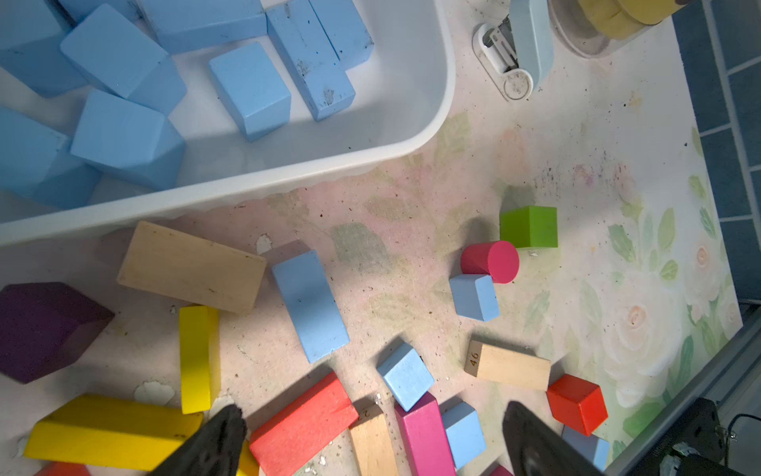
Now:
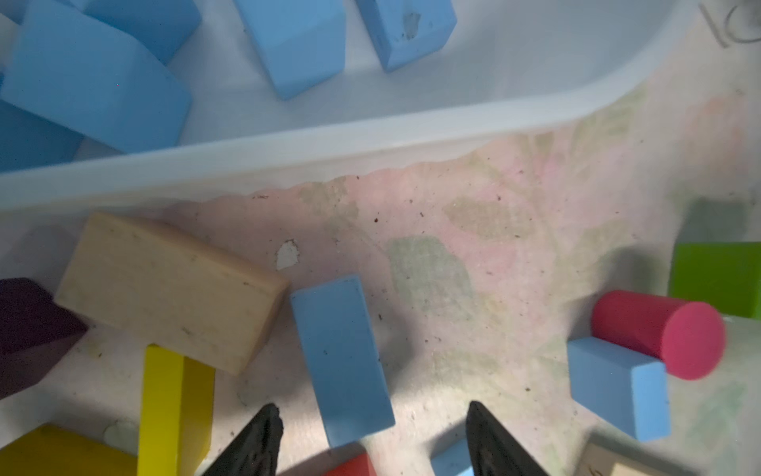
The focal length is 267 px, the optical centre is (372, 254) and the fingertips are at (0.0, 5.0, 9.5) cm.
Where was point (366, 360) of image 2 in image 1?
[327, 303]
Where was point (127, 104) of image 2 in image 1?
[156, 153]
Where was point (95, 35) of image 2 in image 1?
[136, 113]
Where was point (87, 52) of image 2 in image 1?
[131, 123]
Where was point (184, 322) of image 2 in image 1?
[209, 285]
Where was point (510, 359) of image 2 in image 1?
[417, 295]
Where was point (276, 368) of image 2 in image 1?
[264, 323]
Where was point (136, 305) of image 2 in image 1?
[175, 277]
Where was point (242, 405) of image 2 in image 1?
[242, 354]
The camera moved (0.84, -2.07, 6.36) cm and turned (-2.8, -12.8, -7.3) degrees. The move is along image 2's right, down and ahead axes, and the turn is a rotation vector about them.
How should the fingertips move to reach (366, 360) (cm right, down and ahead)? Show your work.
Match in image 1: (327, 303)
Lens distortion: small
Corrected for the turn = (327, 303) rotated by (2.8, 12.8, 7.3) degrees = (382, 287)
Shift in y = 287 - 360 = -73 px
Pixels from centre = 287 - 254 = 33 px
Depth = (focal length · move down - pixels from centre · move ahead) / shift = (267 · (-2.07) - 33 · 6.36) / (-73) = (-552.69 - 209.88) / (-73) = -762.57 / (-73) = 10.4 cm
Right of the camera ≈ -0.2 cm
Down from the camera ≈ 3.9 cm
Offset = (right, down, depth) - fingertips = (-0.2, 3.9, 10.4) - (0.0, 5.0, 9.5) = (-0.2, -1.1, 0.9) cm
Between the fingers? maybe
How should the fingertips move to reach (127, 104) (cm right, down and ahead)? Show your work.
Match in image 1: (156, 153)
Lens distortion: small
Corrected for the turn = (156, 153) rotated by (2.8, 12.8, 7.3) degrees = (250, 132)
Shift in x = 250 - 127 = 123 px
Pixels from centre = 250 - 372 = -122 px
Depth = (focal length · move right - pixels from centre · move ahead) / shift = (267 · 0.84 - (-122) · 6.36) / 123 = (224.28 - (-775.92)) / 123 = 1000.2 / 123 = 8.1 cm
Right of the camera ≈ -7.5 cm
Down from the camera ≈ -4.3 cm
Offset = (right, down, depth) - fingertips = (-7.5, -4.3, 8.1) - (0.0, 5.0, 9.5) = (-7.5, -9.3, -1.4) cm
Between the fingers? no
